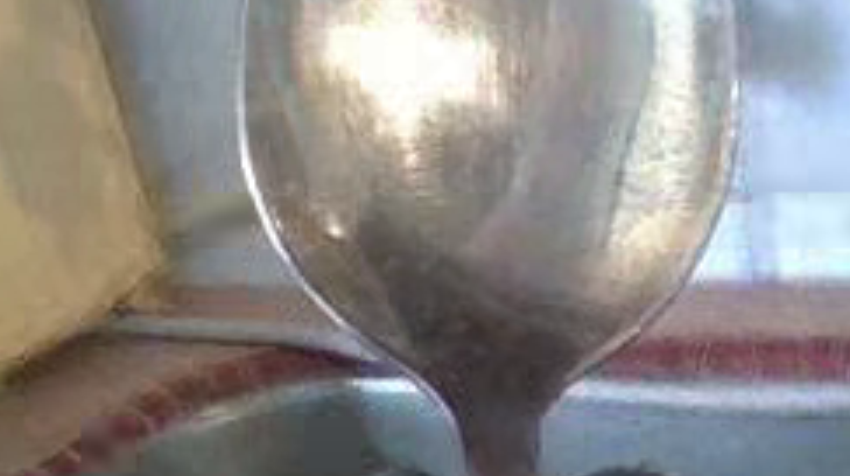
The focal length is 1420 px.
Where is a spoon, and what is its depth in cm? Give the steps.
Location: (491, 22)
Endpoints: (246, 131), (732, 131)
Span in the image = 732 - 246 = 486 px
Actual span ≈ 4.1 cm
Distance = focal length × actual span / span in the image = 1420 × 4.1 / 486 = 12.0 cm
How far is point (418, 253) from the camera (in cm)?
11.4
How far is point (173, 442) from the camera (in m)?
0.60
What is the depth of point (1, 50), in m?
0.61
